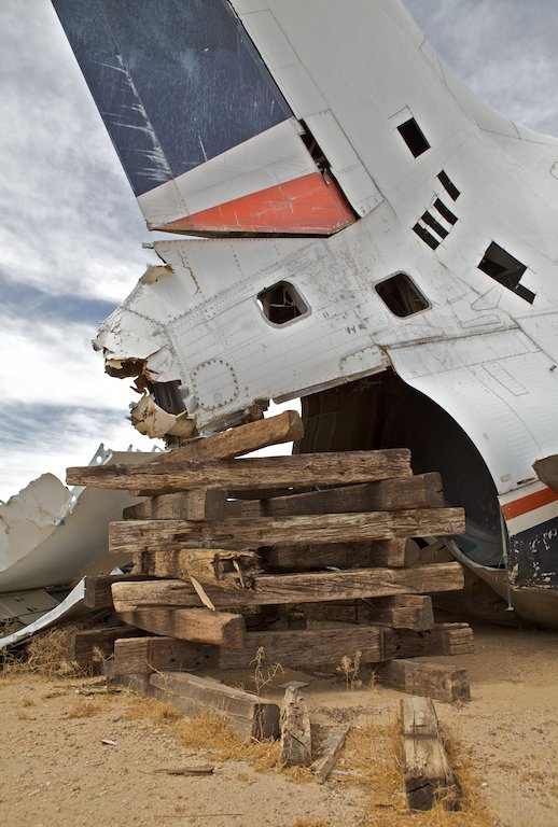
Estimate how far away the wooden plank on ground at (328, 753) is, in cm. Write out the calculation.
Endpoints: (347, 723), (317, 782)
True span ≈ 41.6 cm
Span in pixels = √((347 - 317)² + (782 - 723)²) = 66 px
Focal length ≈ 700 px
Distance from the camera = focal length × true span / span in pixels = 700 × 41.6 / 66 = 441.2 cm
